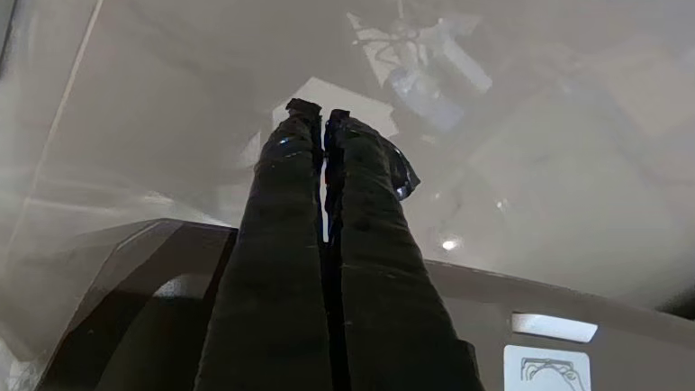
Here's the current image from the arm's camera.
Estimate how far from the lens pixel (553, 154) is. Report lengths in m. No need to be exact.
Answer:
around 0.54 meters
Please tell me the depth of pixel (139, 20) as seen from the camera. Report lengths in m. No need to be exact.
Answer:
around 0.33 meters
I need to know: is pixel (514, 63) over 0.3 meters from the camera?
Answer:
yes
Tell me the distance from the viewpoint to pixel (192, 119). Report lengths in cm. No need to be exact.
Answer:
around 40 centimeters
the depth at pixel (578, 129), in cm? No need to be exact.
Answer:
around 52 centimeters
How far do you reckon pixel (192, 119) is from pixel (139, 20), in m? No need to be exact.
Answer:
around 0.08 meters
